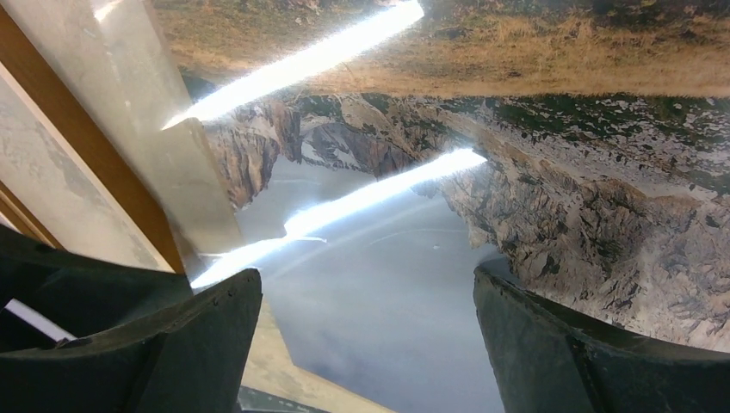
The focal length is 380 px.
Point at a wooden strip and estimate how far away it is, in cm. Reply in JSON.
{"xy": [23, 62], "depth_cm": 22.2}
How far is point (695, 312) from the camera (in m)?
0.116
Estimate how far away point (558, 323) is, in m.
0.087
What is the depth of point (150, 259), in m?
0.337
